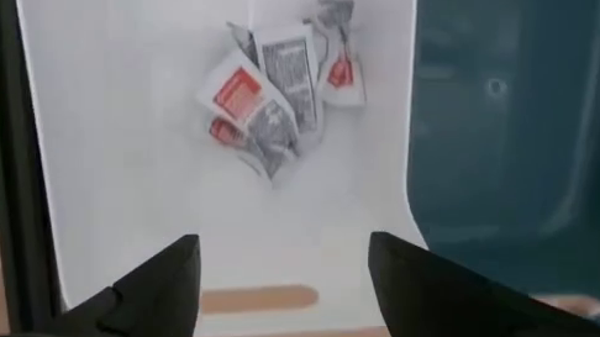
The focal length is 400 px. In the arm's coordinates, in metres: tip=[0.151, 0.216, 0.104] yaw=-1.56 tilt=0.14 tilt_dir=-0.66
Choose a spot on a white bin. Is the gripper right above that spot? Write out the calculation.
White bin: pixel (125, 11)
Where the gripper would land: (249, 170)
Error right in the image ≈ -0.057 m
Error up in the image ≈ 0.077 m
Image right, in the arm's axes = (cos(yaw), sin(yaw)) = (cos(-1.56), sin(-1.56)) = (0.011, -1.000)
Image up, in the arm's axes = (-sin(yaw), cos(yaw)) = (1.000, 0.011)
Move = error right * image right + error up * image up = -0.057 * (0.011, -1.000) + 0.077 * (1.000, 0.011) = (0.076, 0.058) m
New position = tip + move = (0.151, 0.216) + (0.076, 0.058) = (0.227, 0.274) m
Distance to move = sqrt(0.076^2 + 0.058^2) = 0.096 m
Lined up (within 0.02 m)? 0.096 >= 0.02, so no
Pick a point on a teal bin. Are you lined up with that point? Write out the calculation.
Teal bin: pixel (522, 141)
Where the gripper would land: (249, 170)
Error right in the image ≈ 0.148 m
Error up in the image ≈ 0.011 m
Image right, in the arm's axes = (cos(yaw), sin(yaw)) = (cos(-1.56), sin(-1.56)) = (0.011, -1.000)
Image up, in the arm's axes = (-sin(yaw), cos(yaw)) = (1.000, 0.011)
Move = error right * image right + error up * image up = 0.148 * (0.011, -1.000) + 0.011 * (1.000, 0.011) = (0.013, -0.148) m
New position = tip + move = (0.151, 0.216) + (0.013, -0.148) = (0.164, 0.068) m
Distance to move = sqrt(0.013^2 + (-0.148)^2) = 0.149 m
Lined up (within 0.02 m)? 0.149 >= 0.02, so no
